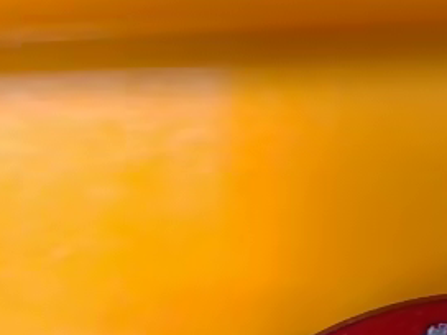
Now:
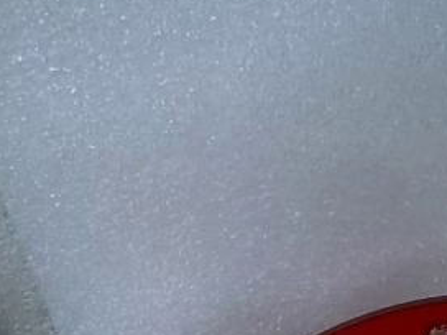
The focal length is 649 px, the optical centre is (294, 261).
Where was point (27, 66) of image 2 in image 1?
out of view
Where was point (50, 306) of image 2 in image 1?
out of view
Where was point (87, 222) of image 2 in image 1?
out of view
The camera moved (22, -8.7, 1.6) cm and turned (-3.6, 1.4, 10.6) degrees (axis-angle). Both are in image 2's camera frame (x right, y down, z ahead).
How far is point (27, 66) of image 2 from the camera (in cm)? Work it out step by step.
Match in image 1: out of view, so can't triangulate
Estimated depth ≈ 10.0 cm
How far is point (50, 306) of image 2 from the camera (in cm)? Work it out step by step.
Match in image 1: out of view, so can't triangulate
Estimated depth ≈ 11.4 cm
